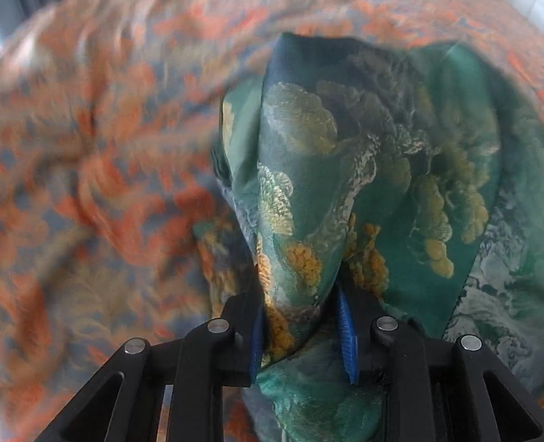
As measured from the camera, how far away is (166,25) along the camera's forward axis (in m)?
0.30

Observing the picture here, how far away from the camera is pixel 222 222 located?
185 millimetres

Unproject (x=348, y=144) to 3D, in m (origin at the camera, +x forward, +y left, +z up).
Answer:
(0.074, -0.021, 0.022)

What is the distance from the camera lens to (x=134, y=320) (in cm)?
15.9

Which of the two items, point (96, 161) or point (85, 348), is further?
point (96, 161)

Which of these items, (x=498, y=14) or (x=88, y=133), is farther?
(x=498, y=14)

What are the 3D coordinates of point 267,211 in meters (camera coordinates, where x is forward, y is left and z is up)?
(0.078, 0.001, 0.003)

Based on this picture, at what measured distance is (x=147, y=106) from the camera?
0.804 feet

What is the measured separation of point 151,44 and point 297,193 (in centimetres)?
34.2

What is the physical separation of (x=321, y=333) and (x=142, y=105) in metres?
0.27

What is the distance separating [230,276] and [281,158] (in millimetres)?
115

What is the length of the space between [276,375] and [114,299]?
5.30 inches

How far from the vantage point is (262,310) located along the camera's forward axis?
0.09 meters

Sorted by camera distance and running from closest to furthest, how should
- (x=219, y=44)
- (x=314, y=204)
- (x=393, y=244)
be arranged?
(x=314, y=204), (x=393, y=244), (x=219, y=44)

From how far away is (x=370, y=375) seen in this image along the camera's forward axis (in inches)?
2.56

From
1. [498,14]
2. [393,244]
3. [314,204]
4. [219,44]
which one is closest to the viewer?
[314,204]

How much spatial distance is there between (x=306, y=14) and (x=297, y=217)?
356mm

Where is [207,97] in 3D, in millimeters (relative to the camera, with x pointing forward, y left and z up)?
(239, 63, 114)

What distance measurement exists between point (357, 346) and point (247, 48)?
0.29 metres

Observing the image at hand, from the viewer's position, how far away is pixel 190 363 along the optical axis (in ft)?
0.21

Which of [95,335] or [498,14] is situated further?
[498,14]

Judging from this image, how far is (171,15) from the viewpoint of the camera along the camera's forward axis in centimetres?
31.8

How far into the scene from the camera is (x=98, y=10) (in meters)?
0.35
